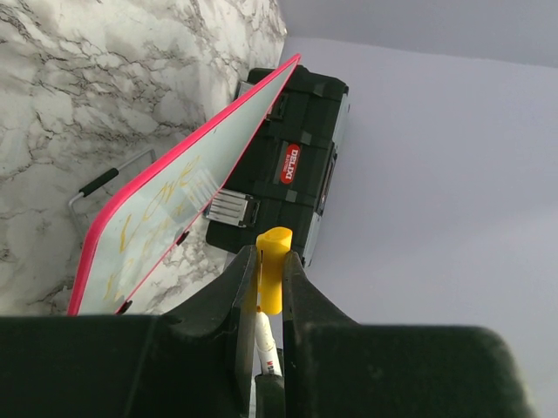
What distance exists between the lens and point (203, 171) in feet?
1.201

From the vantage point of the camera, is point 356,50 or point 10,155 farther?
point 356,50

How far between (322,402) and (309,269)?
0.845 metres

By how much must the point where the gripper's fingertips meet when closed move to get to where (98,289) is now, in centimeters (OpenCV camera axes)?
(-13.3, 3.9, 10.8)

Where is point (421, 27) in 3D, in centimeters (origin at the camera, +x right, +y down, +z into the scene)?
(31.8, -42.2, 76.7)

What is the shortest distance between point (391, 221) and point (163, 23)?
63.3cm

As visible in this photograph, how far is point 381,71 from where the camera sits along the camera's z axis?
869 mm

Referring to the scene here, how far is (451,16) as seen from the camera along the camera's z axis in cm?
71.1

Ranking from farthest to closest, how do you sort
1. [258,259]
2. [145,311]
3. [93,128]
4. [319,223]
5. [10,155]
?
1. [319,223]
2. [145,311]
3. [93,128]
4. [10,155]
5. [258,259]

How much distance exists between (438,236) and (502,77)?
1.339 feet

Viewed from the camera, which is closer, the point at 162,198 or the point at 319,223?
the point at 162,198

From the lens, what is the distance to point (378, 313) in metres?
0.814

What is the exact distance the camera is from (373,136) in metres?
0.859

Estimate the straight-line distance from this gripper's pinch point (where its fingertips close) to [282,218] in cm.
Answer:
52.9

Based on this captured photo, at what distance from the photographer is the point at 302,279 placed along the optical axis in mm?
104

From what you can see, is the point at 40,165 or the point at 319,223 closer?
the point at 40,165

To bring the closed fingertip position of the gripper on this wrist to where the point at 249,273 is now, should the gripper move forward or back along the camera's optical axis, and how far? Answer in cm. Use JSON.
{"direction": "back", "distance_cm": 3.7}

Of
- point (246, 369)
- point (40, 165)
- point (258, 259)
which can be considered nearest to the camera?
point (246, 369)

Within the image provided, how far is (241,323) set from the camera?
93 millimetres

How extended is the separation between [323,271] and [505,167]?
0.486 m

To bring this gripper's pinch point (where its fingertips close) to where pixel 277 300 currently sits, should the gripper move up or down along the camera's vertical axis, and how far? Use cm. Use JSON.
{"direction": "down", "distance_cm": 2.1}

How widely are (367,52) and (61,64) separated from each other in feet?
2.499

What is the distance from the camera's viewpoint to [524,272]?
0.745 m

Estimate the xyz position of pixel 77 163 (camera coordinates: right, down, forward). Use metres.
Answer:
(-0.218, -0.053, 0.362)

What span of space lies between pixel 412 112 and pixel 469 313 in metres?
0.493

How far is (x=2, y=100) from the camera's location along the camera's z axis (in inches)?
10.89

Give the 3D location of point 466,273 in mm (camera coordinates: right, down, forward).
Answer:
(423, 137, 773)
